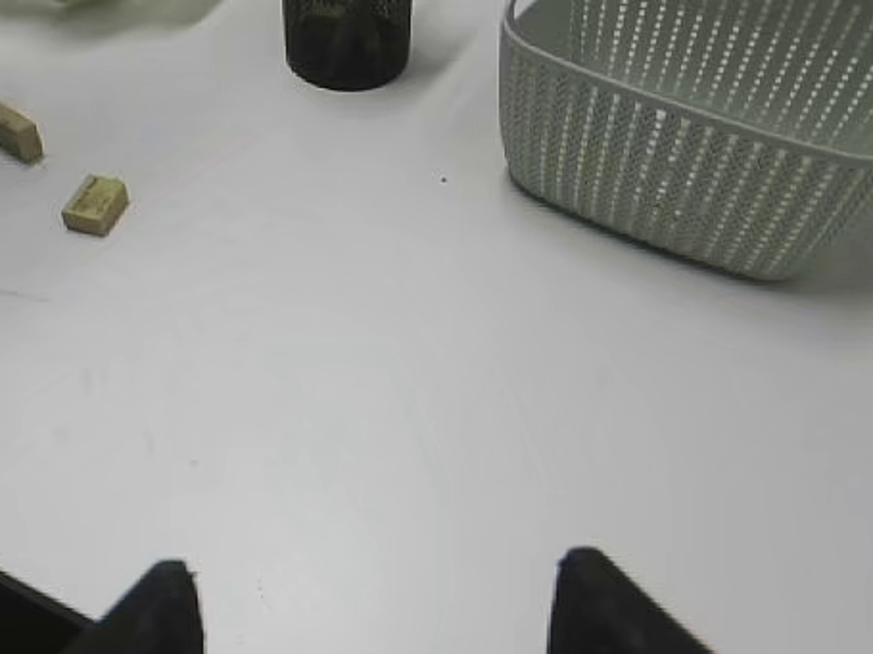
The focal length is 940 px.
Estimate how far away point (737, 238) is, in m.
0.461
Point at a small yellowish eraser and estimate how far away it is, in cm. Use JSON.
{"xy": [98, 206], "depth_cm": 48.0}
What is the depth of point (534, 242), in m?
0.495
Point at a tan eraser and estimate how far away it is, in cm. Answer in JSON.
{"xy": [8, 125], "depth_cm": 50.4}
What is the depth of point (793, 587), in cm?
37.7
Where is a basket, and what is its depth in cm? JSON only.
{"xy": [724, 133], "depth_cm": 41.9}
